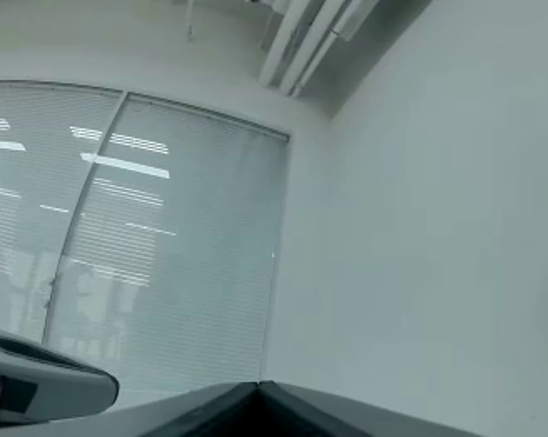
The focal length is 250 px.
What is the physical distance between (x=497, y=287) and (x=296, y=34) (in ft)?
5.60

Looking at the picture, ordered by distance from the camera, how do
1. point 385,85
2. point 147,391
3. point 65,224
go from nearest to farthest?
point 147,391 → point 65,224 → point 385,85

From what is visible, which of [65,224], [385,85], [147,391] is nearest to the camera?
[147,391]

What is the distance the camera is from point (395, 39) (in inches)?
49.10

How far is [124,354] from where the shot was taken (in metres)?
0.94

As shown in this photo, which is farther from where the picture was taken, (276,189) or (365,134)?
(276,189)

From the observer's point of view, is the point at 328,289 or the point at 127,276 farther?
the point at 328,289

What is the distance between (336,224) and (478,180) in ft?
2.65

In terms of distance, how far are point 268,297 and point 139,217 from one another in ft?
2.59

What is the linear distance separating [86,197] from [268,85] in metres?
1.41

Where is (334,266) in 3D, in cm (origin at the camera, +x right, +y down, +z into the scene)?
(32.1, 24.4, 127.9)

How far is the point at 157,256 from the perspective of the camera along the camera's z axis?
1.16 meters

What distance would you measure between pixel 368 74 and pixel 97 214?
1758 millimetres

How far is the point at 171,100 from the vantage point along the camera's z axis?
1.48 meters

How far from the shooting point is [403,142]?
3.330ft

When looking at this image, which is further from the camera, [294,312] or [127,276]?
[294,312]

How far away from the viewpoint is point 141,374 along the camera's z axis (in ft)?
3.06

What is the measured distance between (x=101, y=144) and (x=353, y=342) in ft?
5.41

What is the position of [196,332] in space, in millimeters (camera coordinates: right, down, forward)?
(-374, 541, 1088)

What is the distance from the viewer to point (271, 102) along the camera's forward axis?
1.73m

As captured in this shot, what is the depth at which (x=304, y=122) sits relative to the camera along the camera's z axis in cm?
176.3

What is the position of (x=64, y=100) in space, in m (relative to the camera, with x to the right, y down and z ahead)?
(-1.292, -0.790, 1.262)

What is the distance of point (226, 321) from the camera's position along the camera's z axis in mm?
1155
